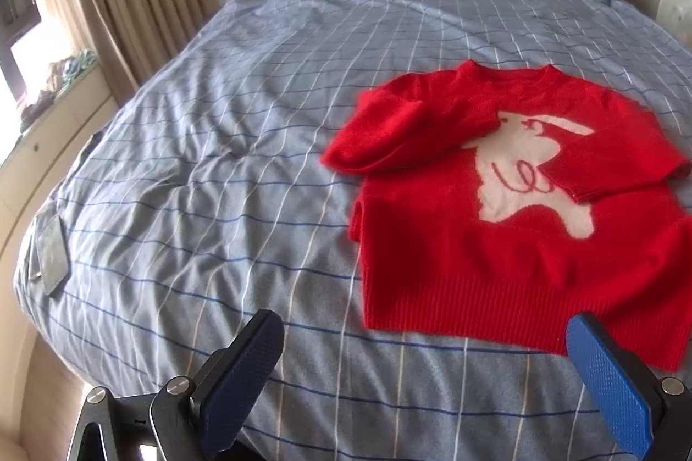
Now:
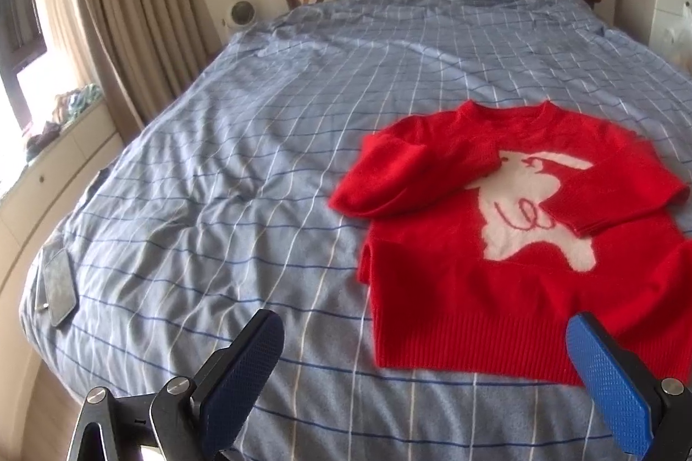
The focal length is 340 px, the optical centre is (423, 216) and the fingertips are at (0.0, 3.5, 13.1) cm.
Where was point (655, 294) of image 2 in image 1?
[653, 267]
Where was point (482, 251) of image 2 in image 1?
[477, 212]
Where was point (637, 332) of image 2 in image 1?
[633, 306]
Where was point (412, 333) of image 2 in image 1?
[403, 294]
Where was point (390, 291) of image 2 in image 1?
[381, 250]
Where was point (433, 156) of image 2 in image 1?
[430, 113]
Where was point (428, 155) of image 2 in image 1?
[425, 112]
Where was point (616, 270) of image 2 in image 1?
[615, 239]
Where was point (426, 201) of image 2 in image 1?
[421, 159]
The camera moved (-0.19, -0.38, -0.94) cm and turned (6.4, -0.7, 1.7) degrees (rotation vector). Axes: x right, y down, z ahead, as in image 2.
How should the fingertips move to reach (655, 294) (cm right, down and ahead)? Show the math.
In image 1: (653, 267)
Lens distortion: too large to triangulate
Depth ≈ 22.9 cm
Right of the camera ≈ 19.4 cm
Down from the camera ≈ 6.5 cm
Offset = (right, down, depth) - fingertips = (19.4, 6.5, 22.9) - (0.0, 3.5, 13.1) = (19.4, 3.0, 9.8) cm
Between the fingers? no
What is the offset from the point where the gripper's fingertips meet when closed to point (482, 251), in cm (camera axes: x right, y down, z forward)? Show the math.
In image 1: (477, 212)
Lens distortion: small
With the camera's turn undone = (477, 212) rotated by (-6.4, 0.7, -1.7) degrees = (482, 248)
Parallax in y = 248 - 251 = -3 px, too small to triangulate
Depth ≈ 31.6 cm
Right of the camera = (x - centre x) × depth / focal length = (482 - 423) × 31.6 / 340 = 5.5 cm
Down from the camera = (y - centre y) × depth / focal length = (251 - 216) × 31.6 / 340 = 3.3 cm
Offset = (right, down, depth) - fingertips = (5.5, 3.3, 31.6) - (0.0, 3.5, 13.1) = (5.5, -0.2, 18.5) cm
Between the fingers? no
